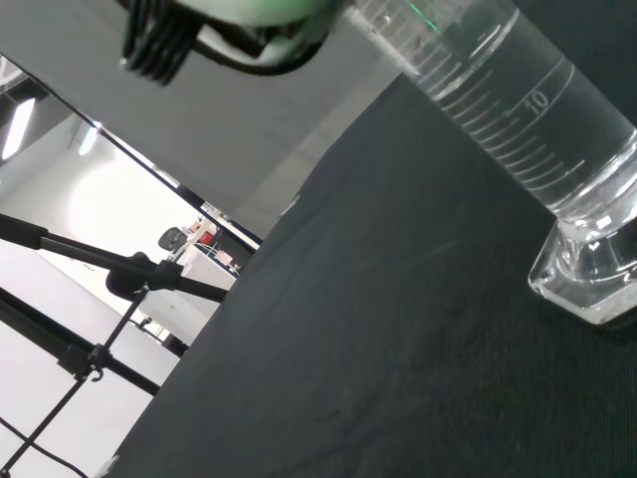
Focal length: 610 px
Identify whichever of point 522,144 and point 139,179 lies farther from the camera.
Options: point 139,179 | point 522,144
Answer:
point 139,179
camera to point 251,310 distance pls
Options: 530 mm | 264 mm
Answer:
530 mm
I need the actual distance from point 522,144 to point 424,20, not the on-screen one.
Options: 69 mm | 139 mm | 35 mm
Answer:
35 mm
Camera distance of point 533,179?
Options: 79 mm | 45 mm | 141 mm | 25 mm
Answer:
141 mm
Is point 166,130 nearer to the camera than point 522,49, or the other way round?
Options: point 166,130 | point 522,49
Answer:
point 522,49
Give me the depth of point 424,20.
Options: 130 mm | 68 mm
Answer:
130 mm
